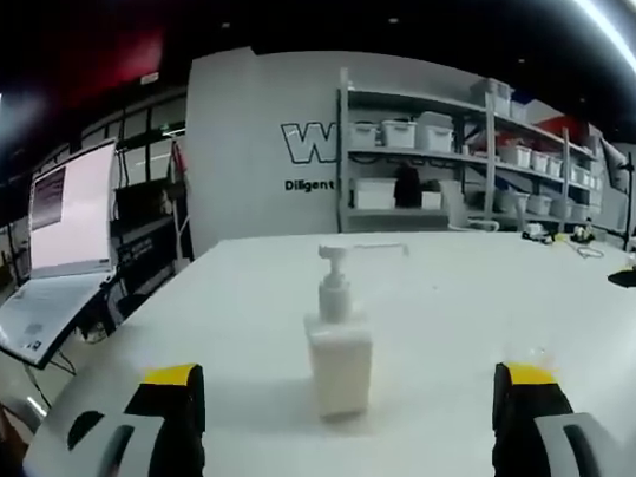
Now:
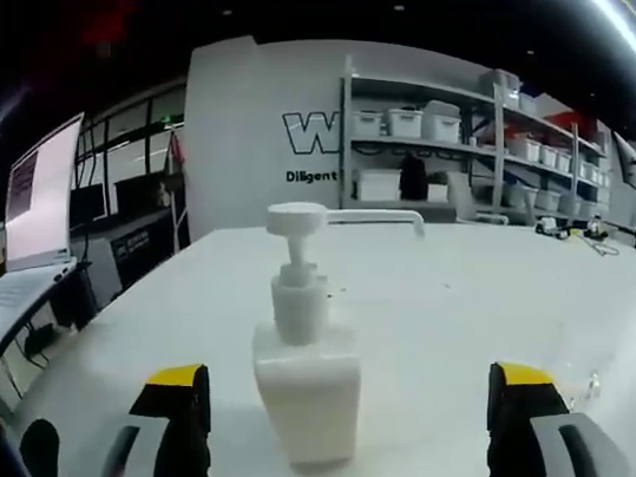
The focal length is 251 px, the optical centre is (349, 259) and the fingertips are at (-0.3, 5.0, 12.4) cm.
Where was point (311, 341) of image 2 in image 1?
[342, 321]
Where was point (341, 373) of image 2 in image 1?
[361, 340]
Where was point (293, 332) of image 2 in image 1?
[331, 315]
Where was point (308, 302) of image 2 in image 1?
[340, 298]
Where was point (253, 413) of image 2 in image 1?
[288, 384]
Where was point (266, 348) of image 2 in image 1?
[315, 326]
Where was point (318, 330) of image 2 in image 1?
[346, 314]
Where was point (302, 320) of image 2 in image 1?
[337, 308]
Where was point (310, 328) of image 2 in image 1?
[342, 313]
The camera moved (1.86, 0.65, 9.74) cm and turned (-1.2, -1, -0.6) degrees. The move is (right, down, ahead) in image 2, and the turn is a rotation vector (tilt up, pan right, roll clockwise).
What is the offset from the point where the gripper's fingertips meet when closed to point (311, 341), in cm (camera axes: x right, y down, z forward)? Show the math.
Match in image 1: (342, 321)
Lens distortion: small
Without the rotation = (342, 321) rotated by (1.2, 1, 0.6) degrees = (346, 315)
Shift in x = 346 - 311 = 35 px
Pixels from centre = 346 - 349 = -3 px
Depth = (focal length * move right - pixels from centre * move ahead) / shift = (251 * 1.86 - (-3) * 9.74) / 35 = (466.86 - (-29.22)) / 35 = 496.08 / 35 = 14.2 cm
Right of the camera: about -2.3 cm
Down from the camera: about 4.9 cm
From the fingertips = (right, down, depth) - fingertips = (-2.3, 4.9, 14.2) - (-0.3, 5.0, 12.4) = (-2.0, -0.1, 1.8) cm
Between the fingers? no
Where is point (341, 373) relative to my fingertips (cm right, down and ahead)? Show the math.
Match in image 1: (361, 340)
Lens distortion: too large to triangulate
Estimated depth: about 13.2 cm
Right of the camera: about -0.5 cm
Down from the camera: about 6.5 cm
From the fingertips = (right, down, depth) - fingertips = (-0.5, 6.5, 13.2) - (-0.3, 5.0, 12.4) = (-0.2, 1.5, 0.8) cm
Between the fingers? maybe
